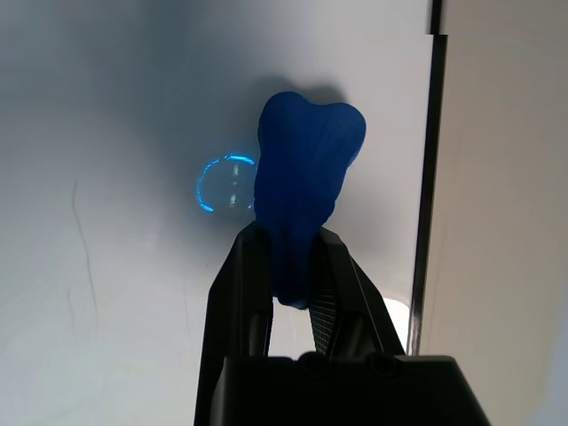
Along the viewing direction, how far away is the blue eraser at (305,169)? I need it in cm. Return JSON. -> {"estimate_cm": 11.9}
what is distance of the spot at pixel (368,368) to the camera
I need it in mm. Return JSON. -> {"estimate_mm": 65}
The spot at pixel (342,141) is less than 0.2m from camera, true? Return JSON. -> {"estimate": true}
